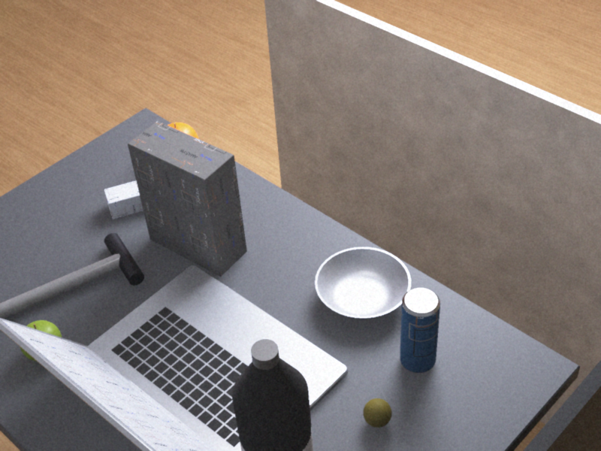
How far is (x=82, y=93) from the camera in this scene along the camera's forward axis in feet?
10.367

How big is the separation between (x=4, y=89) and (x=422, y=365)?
2335 mm

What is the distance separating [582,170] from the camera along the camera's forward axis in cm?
161.4

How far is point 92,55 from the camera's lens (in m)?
3.329

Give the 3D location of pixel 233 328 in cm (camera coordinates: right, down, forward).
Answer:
(-10.3, 15.7, 140.7)

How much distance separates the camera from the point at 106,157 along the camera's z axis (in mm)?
1741

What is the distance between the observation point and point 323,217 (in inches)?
62.60

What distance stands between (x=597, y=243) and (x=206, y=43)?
2005 millimetres

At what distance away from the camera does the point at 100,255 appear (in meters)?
1.552

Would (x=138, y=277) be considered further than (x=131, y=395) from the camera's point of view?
Yes

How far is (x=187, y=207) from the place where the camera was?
1.433 m

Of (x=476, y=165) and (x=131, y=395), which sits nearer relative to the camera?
(x=131, y=395)

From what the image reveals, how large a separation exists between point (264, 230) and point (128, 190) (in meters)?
0.253

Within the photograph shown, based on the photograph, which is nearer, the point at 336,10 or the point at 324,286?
the point at 324,286

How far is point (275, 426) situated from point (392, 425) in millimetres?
309

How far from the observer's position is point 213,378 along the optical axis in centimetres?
133.9

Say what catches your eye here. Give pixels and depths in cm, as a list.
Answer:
- can [419,329]: 126.9 cm
- bottle [272,404]: 101.1 cm

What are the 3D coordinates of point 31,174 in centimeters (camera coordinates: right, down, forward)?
(-84.0, -15.8, 286.0)
